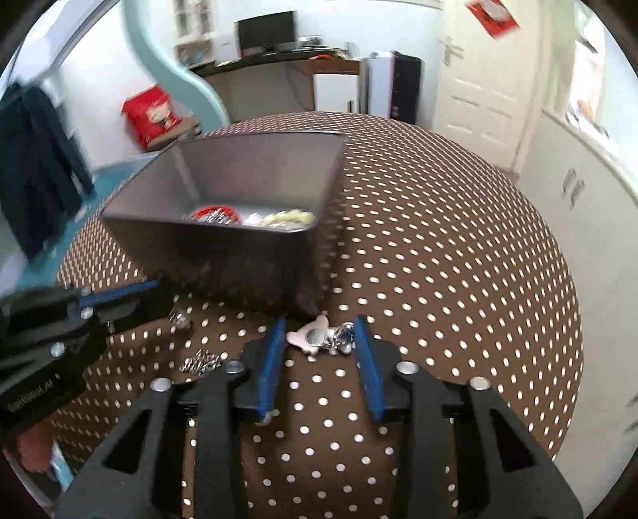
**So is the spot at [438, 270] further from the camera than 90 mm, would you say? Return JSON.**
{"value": true}

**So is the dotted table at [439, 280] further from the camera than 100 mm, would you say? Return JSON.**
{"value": true}

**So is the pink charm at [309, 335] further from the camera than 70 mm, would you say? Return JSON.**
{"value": true}

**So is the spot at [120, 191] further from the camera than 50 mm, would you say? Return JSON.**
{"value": true}

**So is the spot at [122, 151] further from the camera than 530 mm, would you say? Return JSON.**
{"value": true}

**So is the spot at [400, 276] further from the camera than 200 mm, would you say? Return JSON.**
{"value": false}

